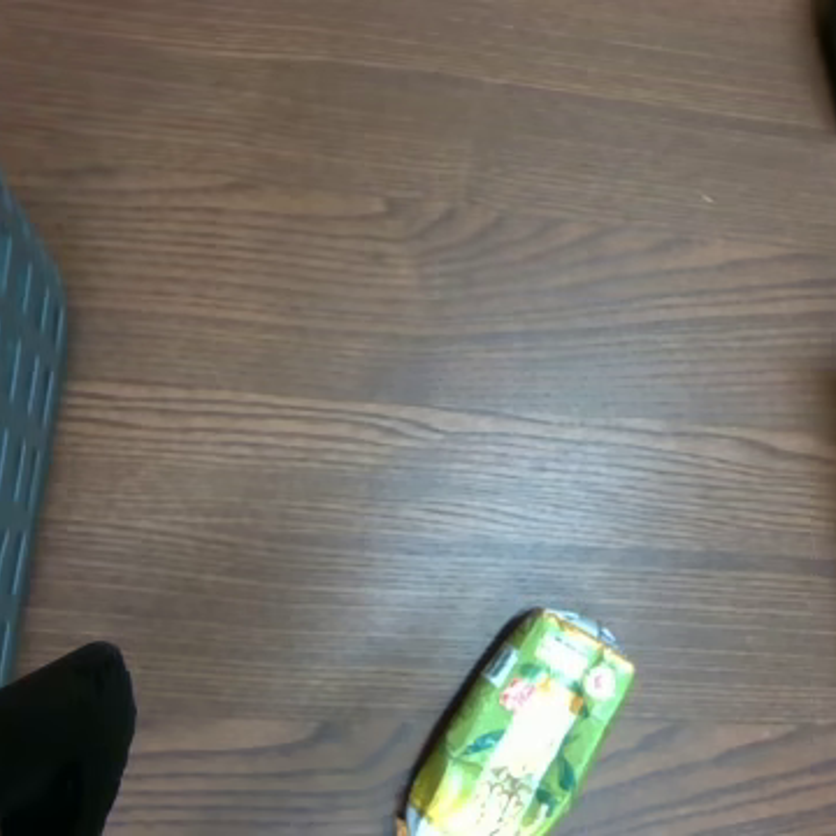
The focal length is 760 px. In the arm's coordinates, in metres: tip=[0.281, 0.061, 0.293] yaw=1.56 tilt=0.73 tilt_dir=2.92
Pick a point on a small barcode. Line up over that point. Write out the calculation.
Small barcode: pixel (500, 669)
Going straight down, the gripper lands at: (402, 630)
Error right in the image ≈ 0.046 m
Error up in the image ≈ -0.018 m
Image right, in the arm's axes = (cos(yaw), sin(yaw)) = (cos(1.56), sin(1.56)) = (0.011, 1.000)
Image up, in the arm's axes = (-sin(yaw), cos(yaw)) = (-1.000, 0.011)
Move = error right * image right + error up * image up = 0.046 * (0.011, 1.000) + (-0.018) * (-1.000, 0.011) = (0.019, 0.046) m
New position = tip + move = (0.281, 0.061) + (0.019, 0.046) = (0.300, 0.107) m
Distance to move = sqrt(0.019^2 + 0.046^2) = 0.050 m
Lined up to begin with (within 0.02 m)? 0.050 >= 0.02, so no
